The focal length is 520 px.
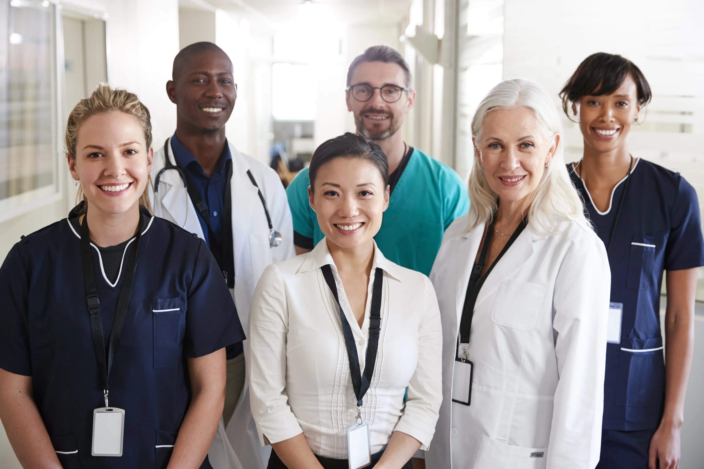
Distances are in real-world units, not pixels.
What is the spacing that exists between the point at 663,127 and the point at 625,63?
714 millimetres

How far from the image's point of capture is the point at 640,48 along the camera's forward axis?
7.25 ft

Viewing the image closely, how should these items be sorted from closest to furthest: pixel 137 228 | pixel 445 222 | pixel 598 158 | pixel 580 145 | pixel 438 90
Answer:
pixel 137 228 → pixel 598 158 → pixel 445 222 → pixel 580 145 → pixel 438 90

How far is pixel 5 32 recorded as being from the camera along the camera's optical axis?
208 centimetres

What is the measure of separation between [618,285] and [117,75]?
273 cm

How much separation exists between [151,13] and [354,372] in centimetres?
249

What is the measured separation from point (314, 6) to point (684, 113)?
3323 mm

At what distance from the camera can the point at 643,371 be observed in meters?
1.59

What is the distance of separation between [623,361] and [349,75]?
4.73ft

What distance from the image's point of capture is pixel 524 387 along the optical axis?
4.33 ft

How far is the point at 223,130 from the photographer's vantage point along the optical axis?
1.84 meters

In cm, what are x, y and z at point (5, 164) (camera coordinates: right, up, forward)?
(-142, 29, 212)

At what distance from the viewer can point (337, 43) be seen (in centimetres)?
568

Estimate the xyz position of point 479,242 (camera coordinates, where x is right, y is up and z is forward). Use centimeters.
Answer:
(36, -2, 148)

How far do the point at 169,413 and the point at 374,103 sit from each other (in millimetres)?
1323

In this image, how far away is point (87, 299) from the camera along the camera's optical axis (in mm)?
1188

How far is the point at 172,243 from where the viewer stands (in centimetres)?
130

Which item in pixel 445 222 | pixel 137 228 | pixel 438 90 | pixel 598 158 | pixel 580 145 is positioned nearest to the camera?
pixel 137 228

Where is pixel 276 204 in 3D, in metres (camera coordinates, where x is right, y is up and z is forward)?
(-0.27, 0.11, 1.89)

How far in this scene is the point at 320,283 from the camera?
1311 mm

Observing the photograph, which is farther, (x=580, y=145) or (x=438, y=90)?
(x=438, y=90)

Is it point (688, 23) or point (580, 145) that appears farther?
point (580, 145)

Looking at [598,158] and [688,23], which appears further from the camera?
[688,23]
